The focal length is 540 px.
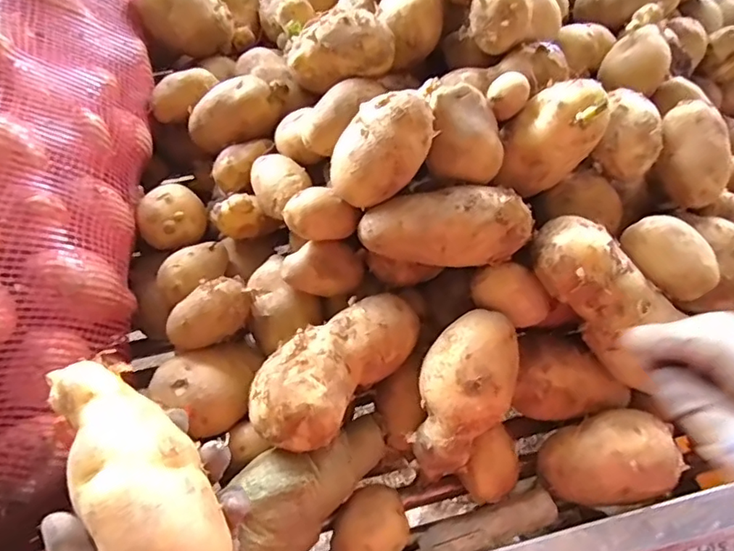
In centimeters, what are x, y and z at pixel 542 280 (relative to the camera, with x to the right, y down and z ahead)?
(12.9, 0.4, 39.8)

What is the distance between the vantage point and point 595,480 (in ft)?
1.276

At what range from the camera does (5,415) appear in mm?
340

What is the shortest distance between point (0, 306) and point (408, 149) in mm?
290

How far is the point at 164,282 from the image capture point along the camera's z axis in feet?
1.434

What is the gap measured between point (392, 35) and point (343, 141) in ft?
0.344

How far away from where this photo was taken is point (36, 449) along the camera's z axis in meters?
0.344

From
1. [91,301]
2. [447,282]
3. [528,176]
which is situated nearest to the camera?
[91,301]

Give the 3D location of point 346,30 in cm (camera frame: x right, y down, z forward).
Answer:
(-1.6, -18.9, 41.8)

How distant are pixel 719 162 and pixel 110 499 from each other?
1.582 ft

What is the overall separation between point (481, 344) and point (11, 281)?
320 mm

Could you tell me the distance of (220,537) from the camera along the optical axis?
0.286 metres

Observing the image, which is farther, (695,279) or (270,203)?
(270,203)

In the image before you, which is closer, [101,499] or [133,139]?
[101,499]

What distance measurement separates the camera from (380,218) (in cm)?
39.5

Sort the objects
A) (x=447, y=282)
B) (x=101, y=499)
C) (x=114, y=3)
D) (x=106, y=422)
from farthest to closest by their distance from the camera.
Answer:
(x=114, y=3), (x=447, y=282), (x=106, y=422), (x=101, y=499)

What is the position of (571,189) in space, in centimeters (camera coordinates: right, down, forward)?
(16.6, -7.0, 44.0)

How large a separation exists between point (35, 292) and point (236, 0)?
43.0 centimetres

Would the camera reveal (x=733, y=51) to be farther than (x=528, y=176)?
Yes

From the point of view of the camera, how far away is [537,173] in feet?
1.382

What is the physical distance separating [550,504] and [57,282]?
1.248 feet

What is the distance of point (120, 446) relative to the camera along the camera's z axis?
285 mm

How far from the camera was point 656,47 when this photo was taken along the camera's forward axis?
0.482m
